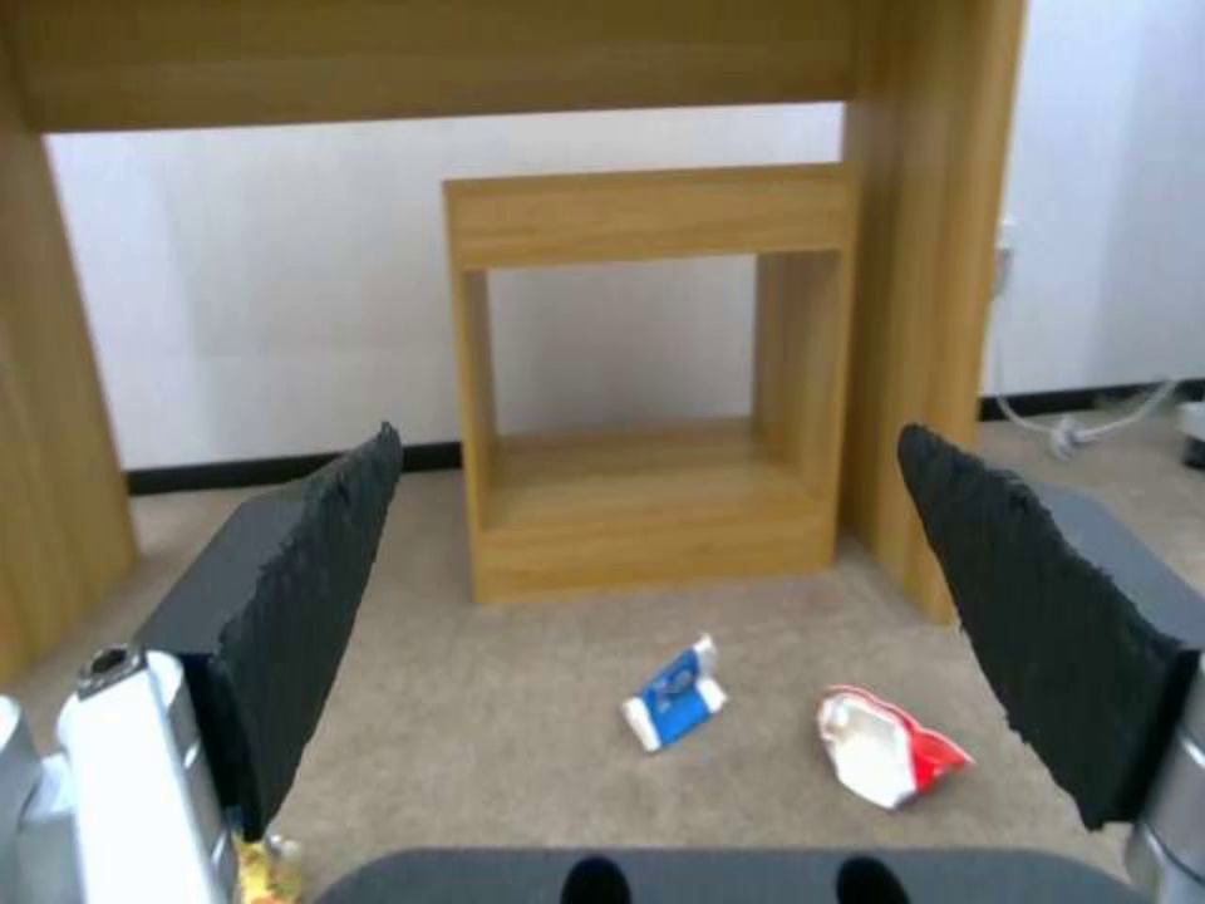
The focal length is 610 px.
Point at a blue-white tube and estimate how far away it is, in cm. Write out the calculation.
Position in the image: (677, 694)
Opposite edges: (635, 733), (714, 671)
Apparent span = sqrt((714 - 635)^2 + (733 - 671)^2) = 100 px
Actual span ≈ 11.2 cm
Depth = focal length * actual span / apparent span = 610 * 11.2 / 100 = 68.3 cm
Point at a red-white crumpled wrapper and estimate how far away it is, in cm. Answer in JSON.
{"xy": [885, 747], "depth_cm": 61.9}
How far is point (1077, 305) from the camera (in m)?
1.465
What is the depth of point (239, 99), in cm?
92.8
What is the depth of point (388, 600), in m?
0.956
